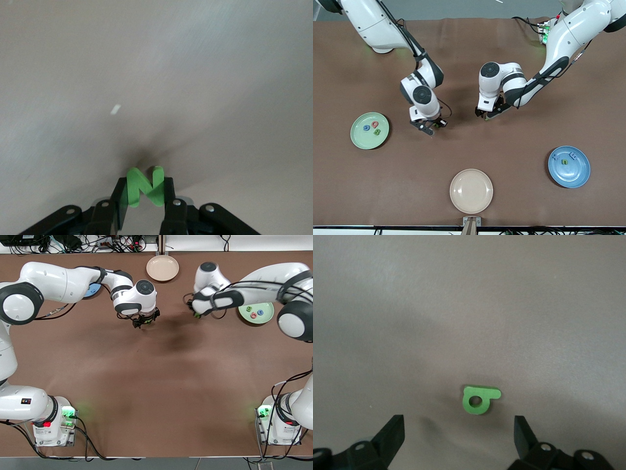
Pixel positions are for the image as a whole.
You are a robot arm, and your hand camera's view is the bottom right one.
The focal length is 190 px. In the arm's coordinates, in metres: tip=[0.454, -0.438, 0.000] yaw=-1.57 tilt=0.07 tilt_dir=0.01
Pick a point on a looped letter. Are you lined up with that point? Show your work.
Looped letter: pixel (479, 400)
Spot straight below the gripper: (459, 423)
Gap right in the image ≈ 0.019 m
Gap up in the image ≈ 0.021 m
Image right, in the arm's axes = (cos(yaw), sin(yaw)) = (cos(-1.57), sin(-1.57)) = (0.001, -1.000)
Image up, in the arm's axes = (-sin(yaw), cos(yaw)) = (1.000, 0.001)
Move = gap right × image right + gap up × image up = 0.019 × (0.001, -1.000) + 0.021 × (1.000, 0.001) = (0.021, -0.019) m
New position = tip + move = (0.454, -0.438) + (0.021, -0.019) = (0.475, -0.457) m
Length of the move = √(0.021² + (-0.019)²) = 0.028 m
Lined up (within 0.02 m)? 0.028 ≥ 0.02, so no
